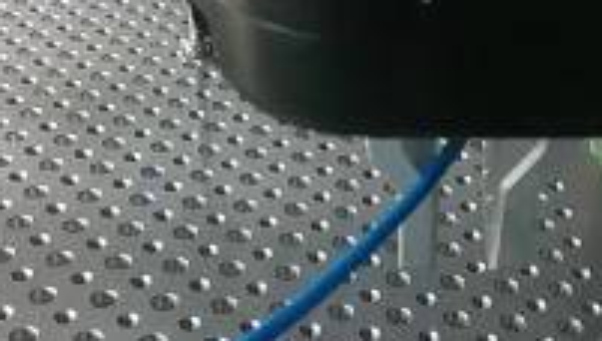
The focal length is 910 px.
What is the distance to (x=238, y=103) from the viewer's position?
43.4cm

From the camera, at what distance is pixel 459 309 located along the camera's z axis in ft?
1.027

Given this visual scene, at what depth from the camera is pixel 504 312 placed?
0.312 meters

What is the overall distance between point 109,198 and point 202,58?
0.127 metres

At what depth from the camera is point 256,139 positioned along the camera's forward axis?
407 millimetres

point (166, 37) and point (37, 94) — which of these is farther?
point (166, 37)

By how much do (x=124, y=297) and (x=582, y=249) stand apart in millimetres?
172

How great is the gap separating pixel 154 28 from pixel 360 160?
165 mm

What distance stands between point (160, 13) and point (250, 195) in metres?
0.185

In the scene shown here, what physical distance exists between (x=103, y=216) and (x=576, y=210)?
18.9 cm

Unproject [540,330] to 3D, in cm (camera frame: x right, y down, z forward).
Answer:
(8.2, 5.5, 30.5)

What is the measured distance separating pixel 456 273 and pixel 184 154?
132 millimetres

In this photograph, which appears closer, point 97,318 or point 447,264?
point 97,318

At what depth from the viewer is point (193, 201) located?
36.7 cm

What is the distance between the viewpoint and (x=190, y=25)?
19.80 inches

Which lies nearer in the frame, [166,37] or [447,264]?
[447,264]

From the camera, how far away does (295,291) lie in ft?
1.046

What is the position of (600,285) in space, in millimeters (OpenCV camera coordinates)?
(111, 43, 327)

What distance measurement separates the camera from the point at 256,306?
1.021 feet

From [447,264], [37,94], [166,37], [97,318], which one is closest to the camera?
[97,318]

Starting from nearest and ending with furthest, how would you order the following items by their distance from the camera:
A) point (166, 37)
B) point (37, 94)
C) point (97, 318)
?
point (97, 318)
point (37, 94)
point (166, 37)

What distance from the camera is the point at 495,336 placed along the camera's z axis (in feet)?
0.990

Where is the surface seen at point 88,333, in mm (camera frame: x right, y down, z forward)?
(-68, 53, 300)
